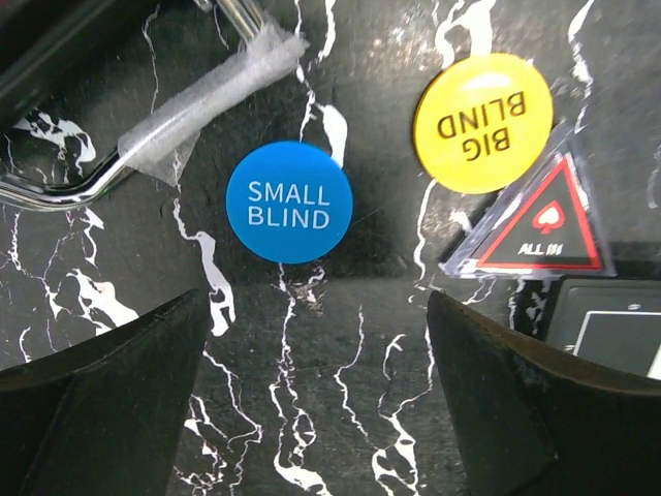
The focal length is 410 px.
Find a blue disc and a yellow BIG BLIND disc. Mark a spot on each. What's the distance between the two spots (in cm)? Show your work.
Blue disc: pixel (290, 198), depth ≈ 16.0 cm
Yellow BIG BLIND disc: pixel (485, 113), depth ≈ 14.7 cm
Gap in the image plane ≈ 7.8 cm
Depth gap = 16.0 − 14.7 = 1.3 cm
Total distance = √(gap in the image plane² + depth gap²) = √(7.8² + 1.3²) = 7.9 cm
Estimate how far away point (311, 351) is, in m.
0.196
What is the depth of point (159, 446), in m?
0.105
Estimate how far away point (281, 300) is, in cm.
18.4
